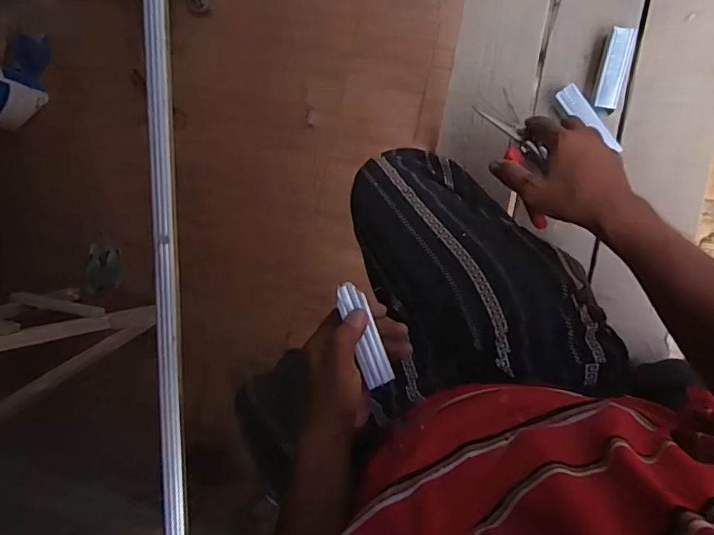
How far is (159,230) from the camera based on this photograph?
2.450 ft

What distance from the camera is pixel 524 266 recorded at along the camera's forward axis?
52.2cm

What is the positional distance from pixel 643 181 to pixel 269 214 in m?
2.110

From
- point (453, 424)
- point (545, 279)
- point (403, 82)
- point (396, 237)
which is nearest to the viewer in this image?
point (453, 424)

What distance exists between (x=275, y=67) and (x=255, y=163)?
47.6cm

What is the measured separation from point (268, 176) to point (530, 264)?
2101 mm

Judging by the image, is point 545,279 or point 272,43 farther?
point 272,43

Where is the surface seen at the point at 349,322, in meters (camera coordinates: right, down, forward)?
(-0.006, 0.053, 0.460)

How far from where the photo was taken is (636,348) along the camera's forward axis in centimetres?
60.6

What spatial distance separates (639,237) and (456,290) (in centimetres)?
19.2

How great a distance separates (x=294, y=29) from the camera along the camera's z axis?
2.347 m

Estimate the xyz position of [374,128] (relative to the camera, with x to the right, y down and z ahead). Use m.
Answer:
(0.090, -0.682, 2.355)

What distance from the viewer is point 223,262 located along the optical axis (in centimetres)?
254.3

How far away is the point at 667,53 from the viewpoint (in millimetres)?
580

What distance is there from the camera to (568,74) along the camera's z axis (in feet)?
2.052

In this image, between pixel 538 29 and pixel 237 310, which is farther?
pixel 237 310

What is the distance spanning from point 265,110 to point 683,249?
2.275 meters

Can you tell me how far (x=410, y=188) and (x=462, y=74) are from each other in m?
0.187

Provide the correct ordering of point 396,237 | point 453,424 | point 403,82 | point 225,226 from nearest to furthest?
point 453,424, point 396,237, point 403,82, point 225,226

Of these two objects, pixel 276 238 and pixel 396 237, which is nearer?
pixel 396 237

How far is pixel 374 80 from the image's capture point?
225.9 centimetres

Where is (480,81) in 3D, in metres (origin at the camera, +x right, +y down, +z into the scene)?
(0.167, -0.252, 0.639)

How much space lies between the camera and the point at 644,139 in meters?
0.589
